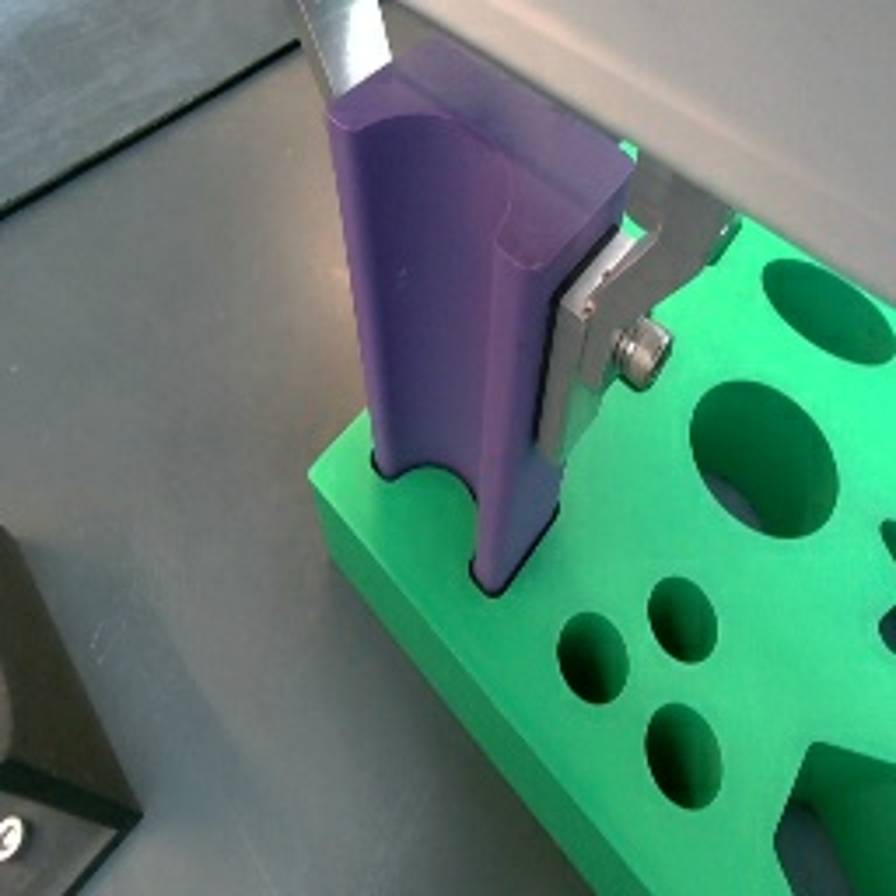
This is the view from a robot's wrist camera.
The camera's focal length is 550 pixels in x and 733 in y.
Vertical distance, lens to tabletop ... 0.206 m.
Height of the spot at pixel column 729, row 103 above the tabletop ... 0.174 m.
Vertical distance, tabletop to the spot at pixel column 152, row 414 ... 0.000 m.
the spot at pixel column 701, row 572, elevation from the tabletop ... 0.050 m.
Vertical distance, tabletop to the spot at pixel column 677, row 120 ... 0.170 m.
